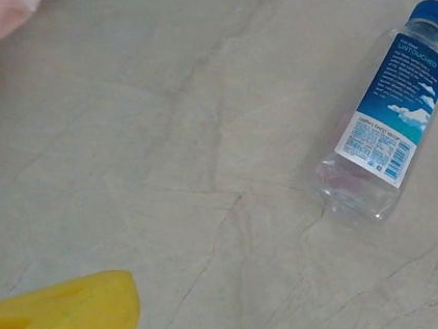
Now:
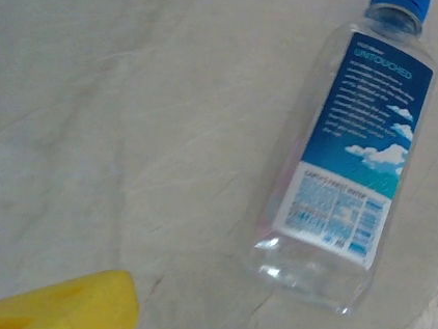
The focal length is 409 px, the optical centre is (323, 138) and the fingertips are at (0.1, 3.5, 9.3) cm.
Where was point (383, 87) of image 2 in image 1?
[416, 70]
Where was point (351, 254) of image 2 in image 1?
[386, 176]
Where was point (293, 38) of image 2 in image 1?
[349, 41]
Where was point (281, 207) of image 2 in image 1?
[341, 138]
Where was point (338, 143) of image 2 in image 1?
[383, 102]
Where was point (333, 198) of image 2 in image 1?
[377, 136]
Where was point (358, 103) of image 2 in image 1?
[398, 78]
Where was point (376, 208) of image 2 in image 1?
[405, 148]
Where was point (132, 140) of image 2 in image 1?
[229, 98]
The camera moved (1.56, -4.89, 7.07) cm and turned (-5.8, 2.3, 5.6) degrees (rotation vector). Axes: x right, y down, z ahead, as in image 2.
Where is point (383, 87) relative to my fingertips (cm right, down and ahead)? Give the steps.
Same point in image 1: (416, 70)
Lens distortion: small
Corrected for the turn = (416, 70) rotated by (5.8, -2.3, -5.6) degrees = (392, 19)
Disparity in y = 19 - 87 = -68 px
Pixels from centre = 19 - 138 = -119 px
Depth = (focal length * move down - pixels from centre * move ahead) / disparity = (409 * (-4.89) - (-119) * 7.07) / (-68) = (-2000.01 - (-841.33)) / (-68) = -1158.68 / (-68) = 17.0 cm
Right of the camera = (x - centre x) * depth / focal length = (383 - 323) * 17.0 / 409 = 2.5 cm
Down from the camera = (y - centre y) * depth / focal length = (87 - 138) * 17.0 / 409 = -2.1 cm
From the fingertips = (right, down, depth) - fingertips = (2.5, -2.1, 17.0) - (0.1, 3.5, 9.3) = (2.4, -5.6, 7.7) cm
If I closed now, would that point be between the fingertips? no
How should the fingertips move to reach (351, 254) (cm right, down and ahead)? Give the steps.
Same point in image 1: (386, 176)
Lens distortion: small
Corrected for the turn = (386, 176) rotated by (5.8, -2.3, -5.6) degrees = (370, 129)
Disparity in y = 129 - 254 = -125 px
Pixels from centre = 129 - 138 = -9 px
Depth = (focal length * move down - pixels from centre * move ahead) / disparity = (409 * (-4.89) - (-9) * 7.07) / (-125) = (-2000.01 - (-63.63)) / (-125) = -1936.38 / (-125) = 15.5 cm
Right of the camera = (x - centre x) * depth / focal length = (351 - 323) * 15.5 / 409 = 1.1 cm
Down from the camera = (y - centre y) * depth / focal length = (254 - 138) * 15.5 / 409 = 4.4 cm
From the fingertips = (right, down, depth) - fingertips = (1.1, 4.4, 15.5) - (0.1, 3.5, 9.3) = (1.0, 0.9, 6.2) cm
If I closed now, would that point be between the fingertips? no
